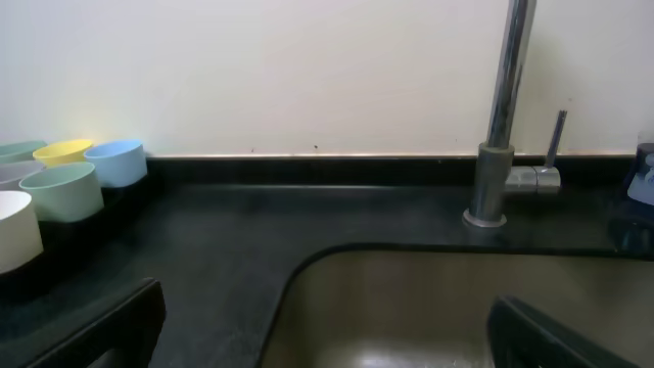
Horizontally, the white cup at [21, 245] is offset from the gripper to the left.
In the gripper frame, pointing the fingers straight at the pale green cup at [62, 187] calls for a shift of 306 millimetres to the left and 106 millimetres down.
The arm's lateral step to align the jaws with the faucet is 195 millimetres to the right.
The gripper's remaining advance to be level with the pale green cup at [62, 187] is 255 millimetres.
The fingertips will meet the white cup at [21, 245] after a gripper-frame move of 310 millimetres to the left, 137 millimetres down and 188 millimetres forward.
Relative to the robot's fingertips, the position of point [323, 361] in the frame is lower.
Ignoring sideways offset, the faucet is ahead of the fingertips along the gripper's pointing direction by 269 millimetres.
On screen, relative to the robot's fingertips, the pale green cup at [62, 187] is higher.
